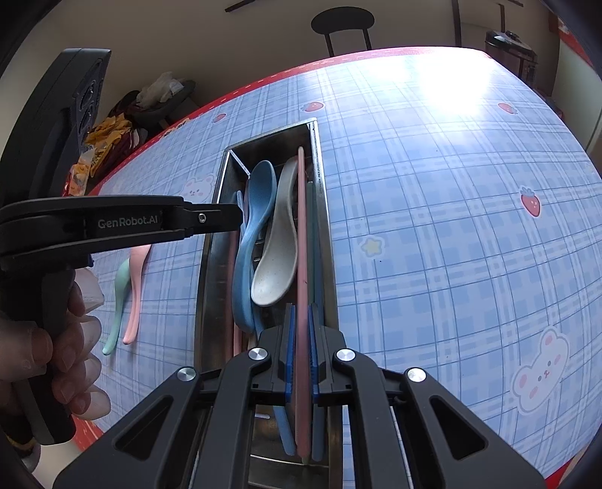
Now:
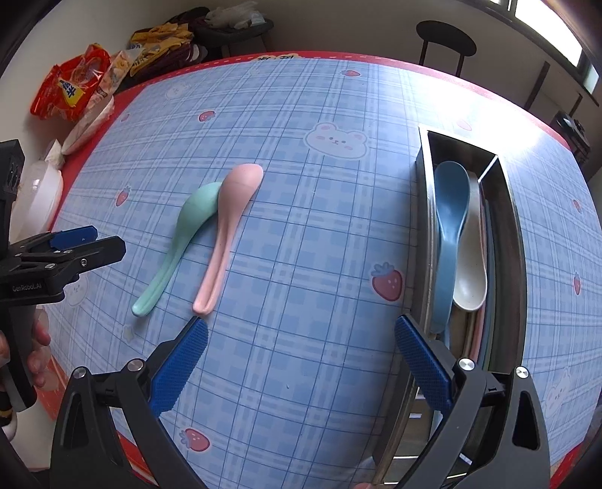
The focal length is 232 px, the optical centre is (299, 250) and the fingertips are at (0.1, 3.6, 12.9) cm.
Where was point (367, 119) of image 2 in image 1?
[218, 158]
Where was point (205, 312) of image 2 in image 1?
[129, 343]
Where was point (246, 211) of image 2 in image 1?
[145, 271]
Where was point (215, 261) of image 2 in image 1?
[133, 309]
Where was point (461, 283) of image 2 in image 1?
[265, 279]
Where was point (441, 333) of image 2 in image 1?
[256, 333]
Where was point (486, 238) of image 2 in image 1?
[305, 217]
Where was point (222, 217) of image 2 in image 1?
[132, 280]
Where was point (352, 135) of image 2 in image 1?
[205, 181]
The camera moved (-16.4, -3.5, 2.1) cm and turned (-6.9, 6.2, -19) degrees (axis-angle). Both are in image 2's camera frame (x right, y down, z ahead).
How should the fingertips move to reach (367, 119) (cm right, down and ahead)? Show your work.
Same point in image 1: (218, 158)
Lens distortion: too large to triangulate
Depth ~ 22.8 cm
Right of the camera ~ 7.8 cm
Down from the camera ~ -15.1 cm
Offset = (right, down, depth) - fingertips = (7.8, -15.1, 22.8) - (0.1, 3.6, 12.9) = (7.7, -18.7, 9.9) cm
Would the fingertips close on that exact spot? no
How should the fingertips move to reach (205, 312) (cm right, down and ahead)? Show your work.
Same point in image 1: (129, 343)
Lens distortion: too large to triangulate
Depth ~ 15.5 cm
Right of the camera ~ -6.9 cm
Down from the camera ~ 4.5 cm
Offset = (right, down, depth) - fingertips = (-6.9, 4.5, 15.5) - (0.1, 3.6, 12.9) = (-7.0, 0.9, 2.6) cm
Would the fingertips close on that exact spot? no
